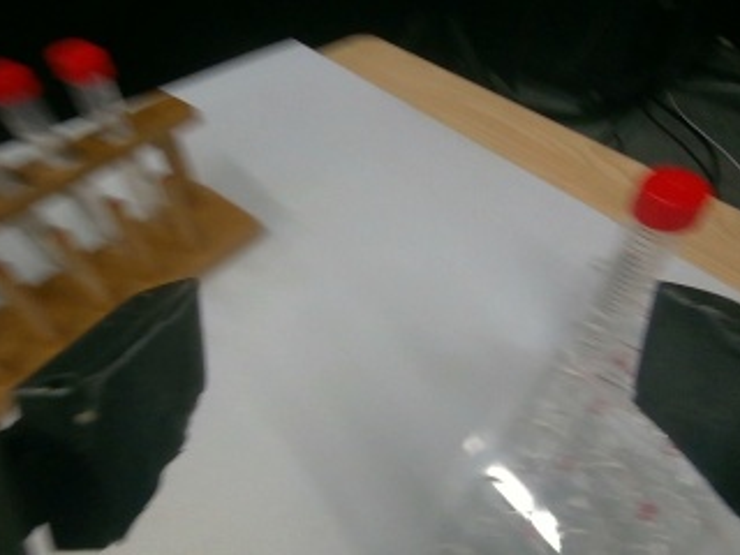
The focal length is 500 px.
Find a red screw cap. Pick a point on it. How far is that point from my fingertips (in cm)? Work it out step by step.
Where the fingertips would meet: pixel (409, 306), depth ≈ 11.2 cm
Red screw cap: pixel (1, 79), depth ≈ 22.9 cm
Forward = object depth − fingertip depth = 22.9 − 11.2 = 11.7 cm
Right of the fingertips ≈ -17.8 cm
Down from the fingertips ≈ -9.7 cm
Total distance = √(forward² + right² + down²) = √(11.7² + (-17.8)² + (-9.7)²) = 23.4 cm
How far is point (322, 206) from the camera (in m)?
0.357
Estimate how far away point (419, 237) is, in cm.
33.0
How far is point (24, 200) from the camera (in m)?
0.245
